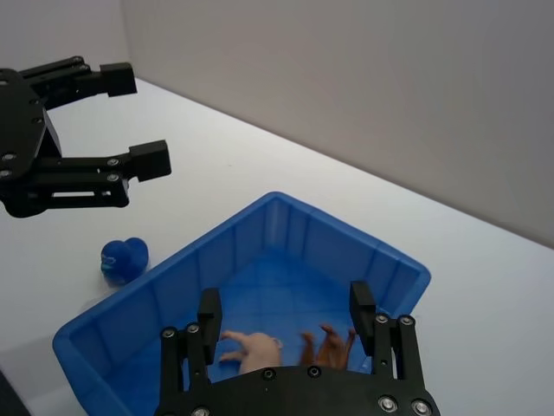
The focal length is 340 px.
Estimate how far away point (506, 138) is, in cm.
42.1
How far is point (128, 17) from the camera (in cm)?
74.8
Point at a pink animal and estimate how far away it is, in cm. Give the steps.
Location: (260, 353)
Opposite edges: (229, 352), (280, 354)
Apparent size = √((280 − 229)² + (354 − 352)²) = 51 px
Real size ≈ 4.4 cm
Distance from the camera = focal length × real size / apparent size = 340 × 4.4 / 51 = 29.3 cm
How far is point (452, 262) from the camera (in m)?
0.408
